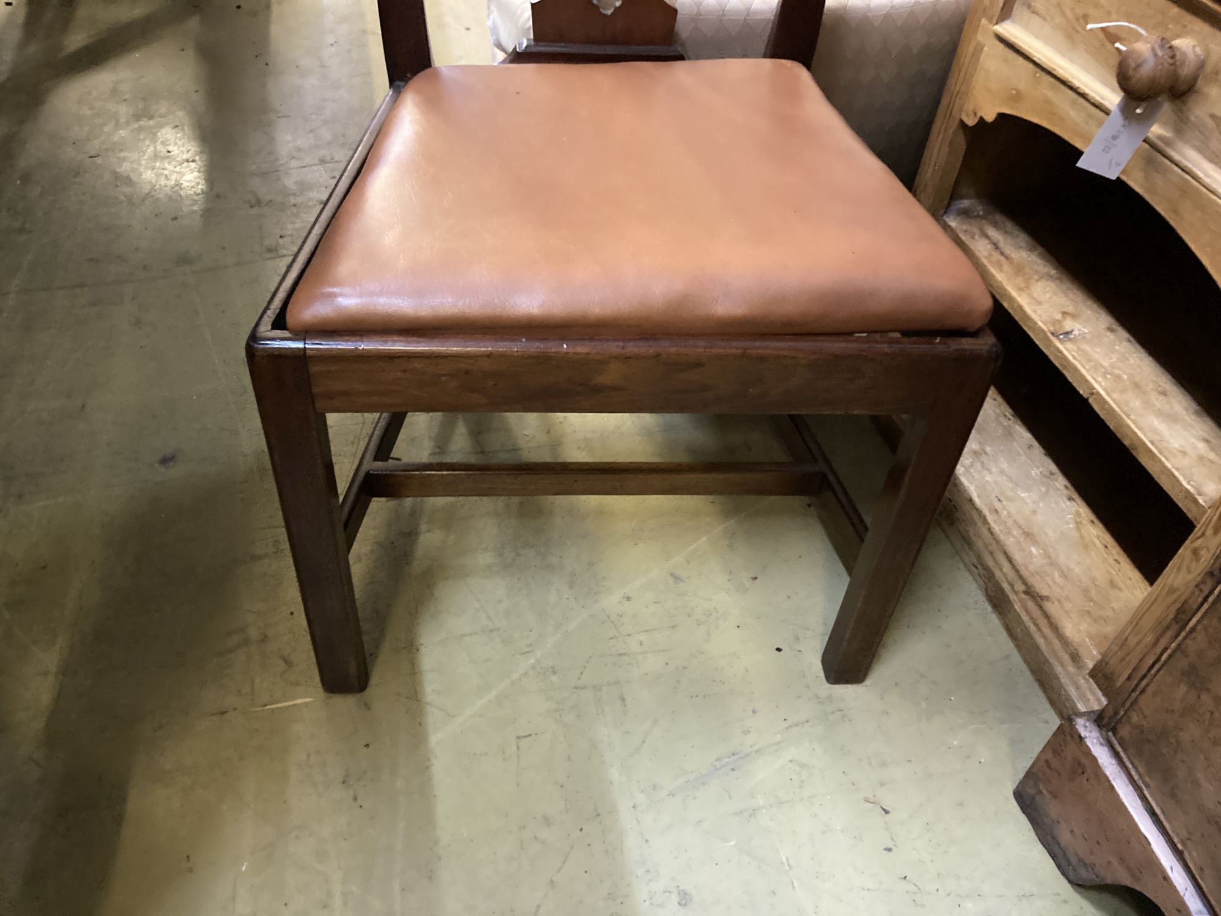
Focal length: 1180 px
Prompt: Judging by depth only, is the leather seat cushion nearer to the viewer than pixel (584, 773)?
Response: yes

Prompt: Need depth of the leg foot near (310, 514) from the camera. Give it in inches. Round it.
Response: Around 37 inches.

Prompt: How far is the leather seat cushion near (629, 211) located from the leg foot near (310, 514)? Give it in inches. Round it.
Response: Straight line: 14 inches.

Prompt: As seen in the photo, which lies farther from the camera: pixel (332, 780) or pixel (1195, 584)?
Response: It would be pixel (332, 780).

